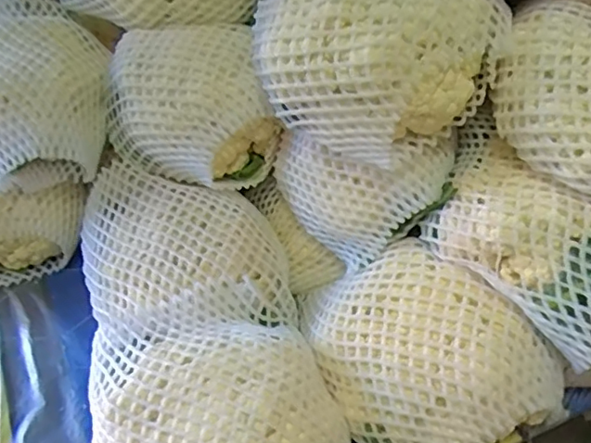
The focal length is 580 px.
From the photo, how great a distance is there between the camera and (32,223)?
2.222 ft

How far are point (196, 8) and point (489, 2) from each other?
1.009 ft

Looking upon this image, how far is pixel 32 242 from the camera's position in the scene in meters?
0.678

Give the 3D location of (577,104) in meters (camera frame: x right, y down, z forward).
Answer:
(0.216, -0.090, 0.450)

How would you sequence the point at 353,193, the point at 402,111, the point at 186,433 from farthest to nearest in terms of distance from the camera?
the point at 353,193 → the point at 402,111 → the point at 186,433

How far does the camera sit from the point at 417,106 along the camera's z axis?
1.575ft

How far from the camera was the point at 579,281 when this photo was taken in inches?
17.59

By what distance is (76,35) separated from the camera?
2.251 feet

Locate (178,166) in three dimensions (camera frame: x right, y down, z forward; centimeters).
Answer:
(-12.4, -5.8, 61.8)

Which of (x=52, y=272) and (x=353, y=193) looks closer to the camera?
(x=353, y=193)

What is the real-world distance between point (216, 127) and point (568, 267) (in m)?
0.353

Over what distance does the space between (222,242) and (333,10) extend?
0.780 ft

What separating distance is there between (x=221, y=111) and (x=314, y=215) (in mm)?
145

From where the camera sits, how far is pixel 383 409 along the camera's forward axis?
0.478 metres

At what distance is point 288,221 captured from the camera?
65.1 centimetres

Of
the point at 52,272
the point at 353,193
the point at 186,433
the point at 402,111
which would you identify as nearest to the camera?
the point at 186,433

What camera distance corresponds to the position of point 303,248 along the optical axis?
0.628 meters

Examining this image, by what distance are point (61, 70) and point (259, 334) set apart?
37.2 centimetres

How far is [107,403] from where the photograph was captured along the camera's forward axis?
1.506ft

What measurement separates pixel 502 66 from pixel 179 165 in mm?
329

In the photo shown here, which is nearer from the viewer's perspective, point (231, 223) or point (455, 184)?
point (455, 184)

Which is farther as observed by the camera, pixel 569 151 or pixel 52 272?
pixel 52 272

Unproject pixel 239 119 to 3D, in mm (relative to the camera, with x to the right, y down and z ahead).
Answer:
(-57, -104, 596)
